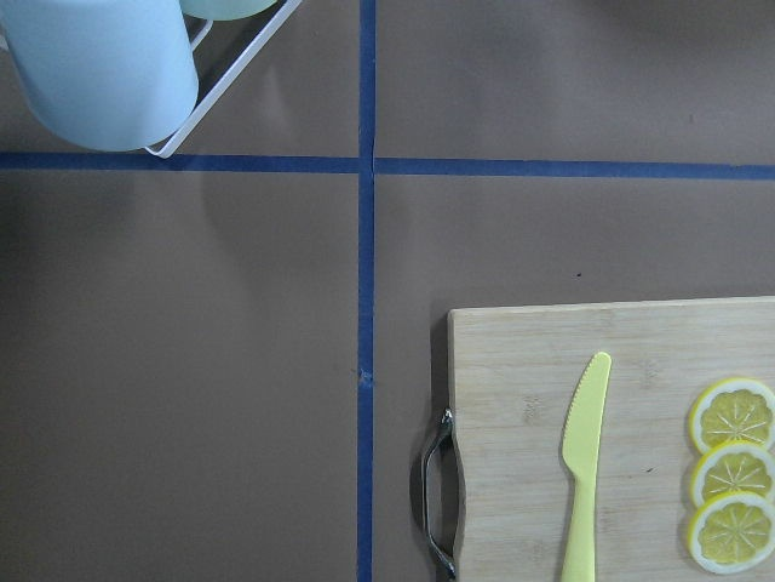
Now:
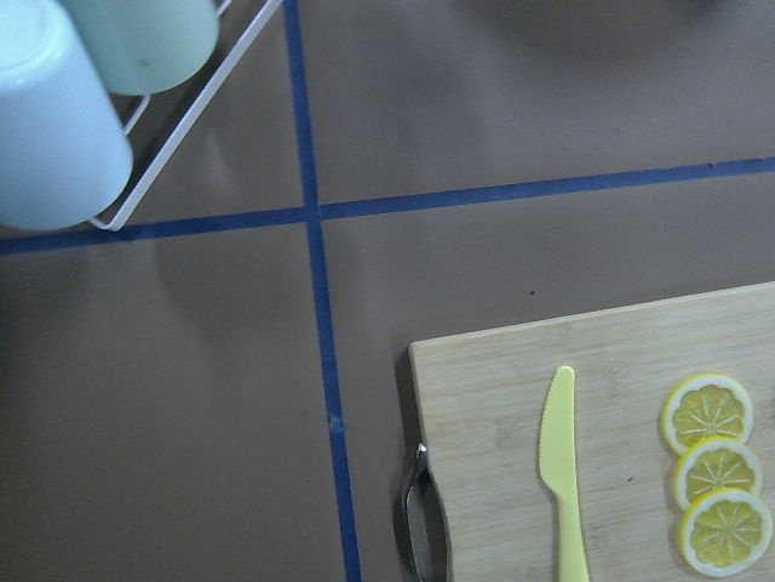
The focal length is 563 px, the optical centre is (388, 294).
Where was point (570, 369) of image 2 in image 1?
[608, 356]
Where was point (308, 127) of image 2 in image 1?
[373, 74]
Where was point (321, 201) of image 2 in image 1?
[377, 154]
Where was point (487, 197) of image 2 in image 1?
[547, 170]
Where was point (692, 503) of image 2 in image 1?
[706, 501]
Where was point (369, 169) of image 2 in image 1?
[431, 126]
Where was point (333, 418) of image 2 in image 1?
[363, 374]
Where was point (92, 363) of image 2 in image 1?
[129, 290]
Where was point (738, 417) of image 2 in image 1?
[765, 424]
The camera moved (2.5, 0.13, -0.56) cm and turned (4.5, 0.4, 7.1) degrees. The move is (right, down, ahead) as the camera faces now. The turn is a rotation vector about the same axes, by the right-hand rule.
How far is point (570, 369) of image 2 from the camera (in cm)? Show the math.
Same point in image 1: (608, 356)
Lens distortion: small
With the camera's turn undone = (608, 356) rotated by (-4.5, -0.4, -7.1) degrees = (614, 373)
Disparity in x = 614 − 570 = 44 px
Pixels from centre = 614 − 388 = 226 px
Depth = (focal length × move right − pixels from centre × move ahead) ÷ disparity = (563 × 2.5 − 226 × (-0.56)) ÷ 44 = (1407.5 − (-126.56)) ÷ 44 = 1534.06 ÷ 44 = 34.9 cm
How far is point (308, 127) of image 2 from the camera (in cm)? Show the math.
Same point in image 1: (373, 74)
Lens distortion: small
With the camera's turn undone = (373, 74) rotated by (-4.5, -0.4, -7.1) degrees = (346, 127)
Disparity in x = 346 − 308 = 38 px
Pixels from centre = 346 − 388 = -42 px
Depth = (focal length × move right − pixels from centre × move ahead) ÷ disparity = (563 × 2.5 − (-42) × (-0.56)) ÷ 38 = (1407.5 − 23.52) ÷ 38 = 1383.98 ÷ 38 = 36.4 cm
